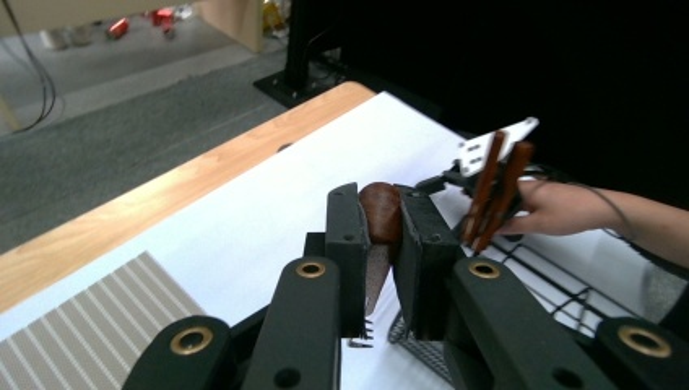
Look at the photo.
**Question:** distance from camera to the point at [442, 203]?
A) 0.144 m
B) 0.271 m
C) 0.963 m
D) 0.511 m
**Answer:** D

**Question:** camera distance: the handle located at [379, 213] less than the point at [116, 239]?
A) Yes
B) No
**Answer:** A

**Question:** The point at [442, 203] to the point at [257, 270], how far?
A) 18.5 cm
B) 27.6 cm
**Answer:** B

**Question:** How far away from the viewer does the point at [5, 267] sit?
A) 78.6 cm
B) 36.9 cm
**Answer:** B

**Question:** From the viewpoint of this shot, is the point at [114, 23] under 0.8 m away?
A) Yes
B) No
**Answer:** B

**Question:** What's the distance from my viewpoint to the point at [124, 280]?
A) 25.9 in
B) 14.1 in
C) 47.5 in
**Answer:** B

